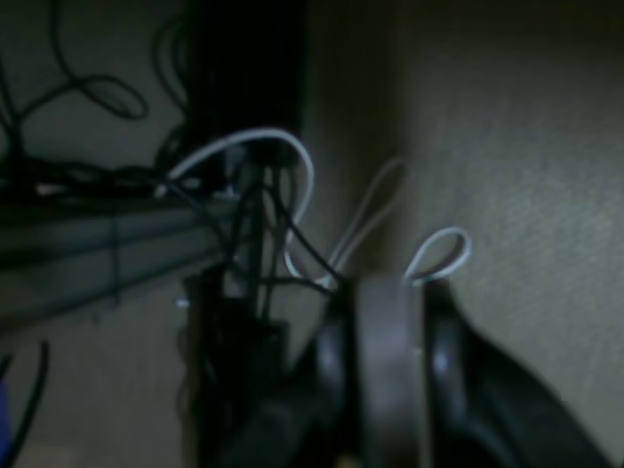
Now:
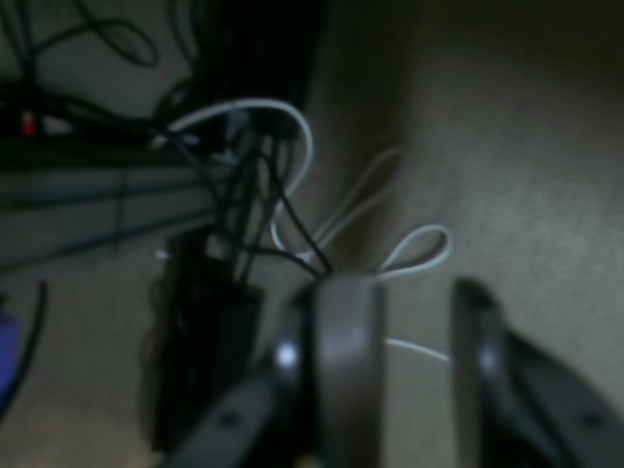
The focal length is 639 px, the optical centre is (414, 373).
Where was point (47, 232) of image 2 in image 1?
[34, 291]
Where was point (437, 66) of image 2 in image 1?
[426, 66]
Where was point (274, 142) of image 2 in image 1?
[274, 172]
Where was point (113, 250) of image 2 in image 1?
[115, 302]
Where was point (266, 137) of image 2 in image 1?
[266, 169]
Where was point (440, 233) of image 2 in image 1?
[457, 235]
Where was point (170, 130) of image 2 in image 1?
[170, 178]
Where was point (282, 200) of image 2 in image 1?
[291, 229]
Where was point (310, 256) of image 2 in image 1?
[328, 281]
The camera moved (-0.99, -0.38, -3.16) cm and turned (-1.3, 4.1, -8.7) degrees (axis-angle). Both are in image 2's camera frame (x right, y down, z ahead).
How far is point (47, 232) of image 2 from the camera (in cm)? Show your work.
Same point in image 1: (34, 291)
Lens distortion: small
Corrected for the turn = (34, 291) rotated by (1.3, -4.1, 8.7) degrees = (-13, 209)
Shift in x = -13 - 47 = -60 px
Pixels from centre = -13 - 414 = -427 px
Depth = (focal length * move right - pixels from centre * move ahead) / shift = (639 * (-0.99) - (-427) * (-3.16)) / (-60) = (-632.61 - 1349.32) / (-60) = -1981.93 / (-60) = 33.0 cm
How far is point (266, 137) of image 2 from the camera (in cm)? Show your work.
Same point in image 1: (266, 169)
Lens distortion: small
Corrected for the turn = (266, 169) rotated by (1.3, -4.1, 8.7) degrees = (251, 125)
Shift in x = 251 - 266 = -15 px
Pixels from centre = 251 - 414 = -163 px
Depth = (focal length * move right - pixels from centre * move ahead) / shift = (639 * (-0.99) - (-163) * (-3.16)) / (-15) = (-632.61 - 515.08) / (-15) = -1147.69 / (-15) = 76.5 cm
